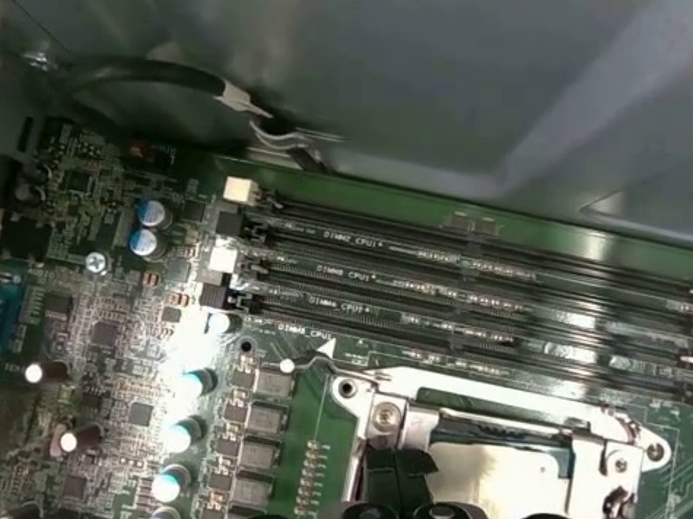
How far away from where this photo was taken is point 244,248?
165 millimetres

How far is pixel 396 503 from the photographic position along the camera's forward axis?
0.409ft

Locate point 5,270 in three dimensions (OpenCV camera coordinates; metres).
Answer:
(-0.103, 0.003, 0.176)

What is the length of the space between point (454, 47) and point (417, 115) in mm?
34

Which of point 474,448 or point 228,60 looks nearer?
point 228,60

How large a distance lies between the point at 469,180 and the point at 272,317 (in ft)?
0.234

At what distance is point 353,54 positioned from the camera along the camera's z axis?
10.7 cm

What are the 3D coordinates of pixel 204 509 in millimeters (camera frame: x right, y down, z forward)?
(-41, 73, 170)

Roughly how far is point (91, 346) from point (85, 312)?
10 millimetres

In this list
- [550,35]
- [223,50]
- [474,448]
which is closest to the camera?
[550,35]

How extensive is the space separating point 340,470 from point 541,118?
0.114 metres

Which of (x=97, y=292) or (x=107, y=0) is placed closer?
(x=107, y=0)

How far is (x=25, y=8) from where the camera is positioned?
0.353 ft

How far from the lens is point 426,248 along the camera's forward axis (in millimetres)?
176

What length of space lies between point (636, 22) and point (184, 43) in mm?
83

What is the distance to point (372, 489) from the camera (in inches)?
5.29

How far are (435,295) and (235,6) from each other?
104mm

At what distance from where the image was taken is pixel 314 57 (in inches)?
4.41

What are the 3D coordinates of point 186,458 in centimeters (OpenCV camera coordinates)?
(-4.7, 5.9, 17.2)

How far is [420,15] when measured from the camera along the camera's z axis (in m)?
0.089

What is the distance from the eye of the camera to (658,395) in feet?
0.561

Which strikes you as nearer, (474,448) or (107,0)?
(107,0)

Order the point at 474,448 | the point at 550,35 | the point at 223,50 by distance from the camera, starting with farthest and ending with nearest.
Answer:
the point at 474,448, the point at 223,50, the point at 550,35
